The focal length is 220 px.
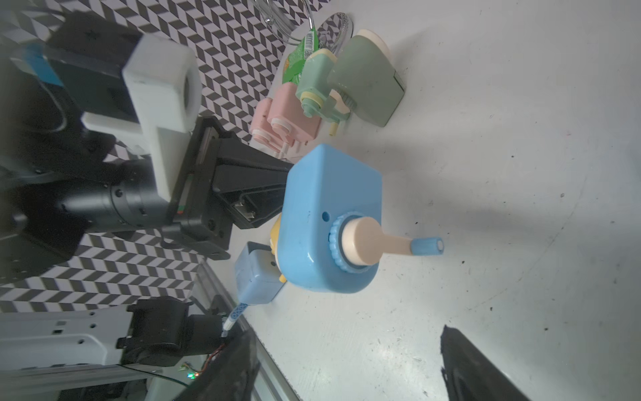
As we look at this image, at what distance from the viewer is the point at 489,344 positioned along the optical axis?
0.515 feet

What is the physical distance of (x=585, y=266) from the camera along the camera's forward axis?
0.138 metres

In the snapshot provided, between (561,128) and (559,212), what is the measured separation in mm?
60

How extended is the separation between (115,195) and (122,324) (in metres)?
0.273

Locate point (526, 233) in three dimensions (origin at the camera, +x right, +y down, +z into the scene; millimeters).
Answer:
(142, 19, 161)

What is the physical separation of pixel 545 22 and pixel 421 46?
0.388 feet

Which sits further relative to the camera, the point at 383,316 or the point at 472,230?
the point at 383,316

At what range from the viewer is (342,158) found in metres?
0.141

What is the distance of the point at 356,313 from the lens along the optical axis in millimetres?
235

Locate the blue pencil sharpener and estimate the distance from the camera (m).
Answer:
[330, 222], 0.125 m

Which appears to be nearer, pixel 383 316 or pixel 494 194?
pixel 494 194

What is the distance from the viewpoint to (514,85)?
0.642ft

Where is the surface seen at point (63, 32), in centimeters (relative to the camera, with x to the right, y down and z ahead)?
(-10.9, -6.6, 9.2)

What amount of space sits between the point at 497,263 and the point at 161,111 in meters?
0.232

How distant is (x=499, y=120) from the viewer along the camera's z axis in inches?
7.70

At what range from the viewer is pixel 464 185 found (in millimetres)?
198

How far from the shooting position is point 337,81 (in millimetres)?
255

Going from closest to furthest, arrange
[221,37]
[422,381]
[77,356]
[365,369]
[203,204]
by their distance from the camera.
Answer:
1. [203,204]
2. [422,381]
3. [365,369]
4. [77,356]
5. [221,37]
